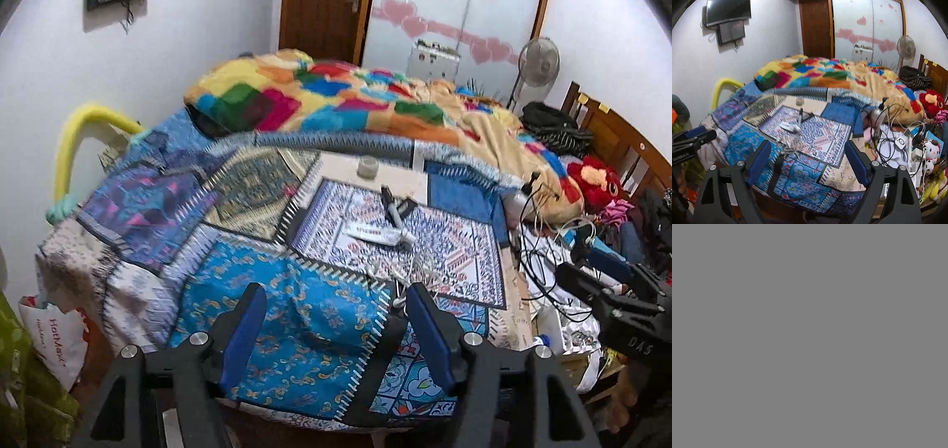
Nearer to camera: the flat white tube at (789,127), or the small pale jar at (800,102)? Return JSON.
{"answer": "flat white tube"}

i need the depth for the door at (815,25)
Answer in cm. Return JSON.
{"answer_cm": 195.4}

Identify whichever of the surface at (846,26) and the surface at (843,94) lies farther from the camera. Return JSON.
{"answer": "surface at (846,26)"}

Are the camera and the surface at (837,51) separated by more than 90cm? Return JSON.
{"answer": true}

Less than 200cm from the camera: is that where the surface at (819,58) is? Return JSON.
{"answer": true}

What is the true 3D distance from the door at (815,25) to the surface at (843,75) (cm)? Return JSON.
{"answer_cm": 238.6}

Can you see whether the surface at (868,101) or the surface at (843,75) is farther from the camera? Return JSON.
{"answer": "surface at (843,75)"}

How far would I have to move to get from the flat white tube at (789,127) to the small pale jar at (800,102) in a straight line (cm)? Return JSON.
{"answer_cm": 14.6}

